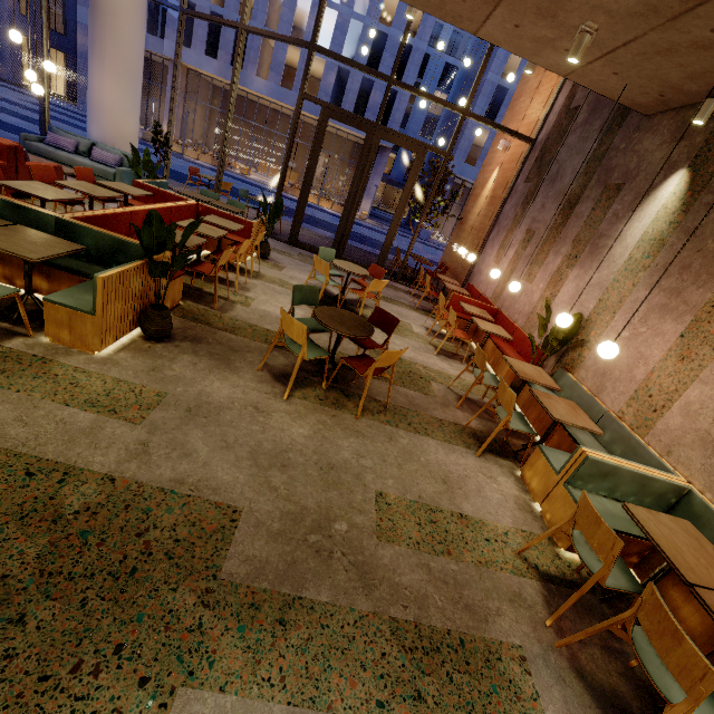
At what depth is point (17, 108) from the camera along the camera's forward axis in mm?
18500

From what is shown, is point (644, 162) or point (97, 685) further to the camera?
point (644, 162)

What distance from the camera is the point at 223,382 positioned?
3715 millimetres

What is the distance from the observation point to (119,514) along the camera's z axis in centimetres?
221

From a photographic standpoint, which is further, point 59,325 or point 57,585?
point 59,325

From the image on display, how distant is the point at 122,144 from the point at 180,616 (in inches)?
481

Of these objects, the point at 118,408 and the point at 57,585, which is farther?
the point at 118,408

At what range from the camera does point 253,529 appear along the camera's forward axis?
95.2 inches

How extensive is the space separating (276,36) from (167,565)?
11.3 meters

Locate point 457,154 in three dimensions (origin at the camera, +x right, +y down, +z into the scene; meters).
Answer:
(8.55, -17.15, 30.23)

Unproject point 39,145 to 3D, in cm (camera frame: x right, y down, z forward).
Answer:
(-754, -502, 848)

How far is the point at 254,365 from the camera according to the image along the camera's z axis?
4.20 meters

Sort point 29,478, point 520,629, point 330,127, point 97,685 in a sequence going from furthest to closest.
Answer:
1. point 330,127
2. point 520,629
3. point 29,478
4. point 97,685

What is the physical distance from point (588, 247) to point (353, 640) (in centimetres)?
656

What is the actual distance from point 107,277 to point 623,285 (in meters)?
6.27

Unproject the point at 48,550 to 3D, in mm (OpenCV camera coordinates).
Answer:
(-1658, 1040, 1919)

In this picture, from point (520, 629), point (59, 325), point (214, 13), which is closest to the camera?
point (520, 629)

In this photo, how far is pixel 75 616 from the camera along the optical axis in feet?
5.65

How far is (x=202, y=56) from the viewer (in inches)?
1086

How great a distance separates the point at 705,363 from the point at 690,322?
535 mm

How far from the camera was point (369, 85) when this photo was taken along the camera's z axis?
3003 centimetres

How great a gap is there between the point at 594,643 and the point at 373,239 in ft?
68.6

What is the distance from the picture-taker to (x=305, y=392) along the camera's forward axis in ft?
13.3
